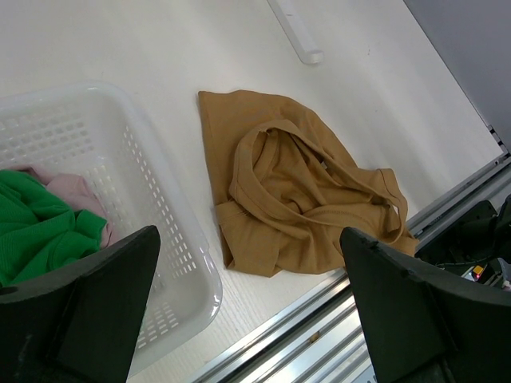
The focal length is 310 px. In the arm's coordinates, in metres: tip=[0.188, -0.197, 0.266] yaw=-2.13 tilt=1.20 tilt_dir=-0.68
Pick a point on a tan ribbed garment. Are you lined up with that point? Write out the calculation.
Tan ribbed garment: at (288, 185)
Spot straight below the gripper: (203, 263)
Offset right in the picture: about 0.122 m
Offset up in the picture: about 0.119 m
Picture right, in the arm's axes = (cos(yaw), sin(yaw)) = (cos(-2.13), sin(-2.13)) = (-0.531, -0.848)
Picture up, in the arm's axes = (-sin(yaw), cos(yaw)) = (0.848, -0.531)
Move = offset right * picture right + offset up * picture up = 0.122 * (-0.531, -0.848) + 0.119 * (0.848, -0.531) = (0.036, -0.167) m
Target = tip + move = (0.188, -0.197) + (0.036, -0.167) = (0.224, -0.364) m
Distance to move = sqrt(0.036^2 + (-0.167)^2) = 0.171 m
Lined up (within 0.02 m)? 0.171 >= 0.02, so no
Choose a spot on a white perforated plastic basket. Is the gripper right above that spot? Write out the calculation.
White perforated plastic basket: at (85, 129)
Spot straight below the gripper: (203, 263)
Offset right in the picture: about -0.133 m
Offset up in the picture: about 0.142 m
Picture right, in the arm's axes = (cos(yaw), sin(yaw)) = (cos(-2.13), sin(-2.13)) = (-0.531, -0.848)
Picture up, in the arm's axes = (-sin(yaw), cos(yaw)) = (0.848, -0.531)
Move = offset right * picture right + offset up * picture up = -0.133 * (-0.531, -0.848) + 0.142 * (0.848, -0.531) = (0.191, 0.037) m
Target = tip + move = (0.188, -0.197) + (0.191, 0.037) = (0.379, -0.160) m
Distance to move = sqrt(0.191^2 + 0.037^2) = 0.195 m
Lined up (within 0.02 m)? 0.195 >= 0.02, so no
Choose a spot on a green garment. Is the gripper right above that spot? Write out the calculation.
Green garment: at (45, 235)
Spot straight below the gripper: (203, 263)
Offset right in the picture: about -0.134 m
Offset up in the picture: about 0.016 m
Picture right, in the arm's axes = (cos(yaw), sin(yaw)) = (cos(-2.13), sin(-2.13)) = (-0.531, -0.848)
Picture up, in the arm's axes = (-sin(yaw), cos(yaw)) = (0.848, -0.531)
Move = offset right * picture right + offset up * picture up = -0.134 * (-0.531, -0.848) + 0.016 * (0.848, -0.531) = (0.085, 0.105) m
Target = tip + move = (0.188, -0.197) + (0.085, 0.105) = (0.273, -0.092) m
Distance to move = sqrt(0.085^2 + 0.105^2) = 0.135 m
Lined up (within 0.02 m)? 0.135 >= 0.02, so no
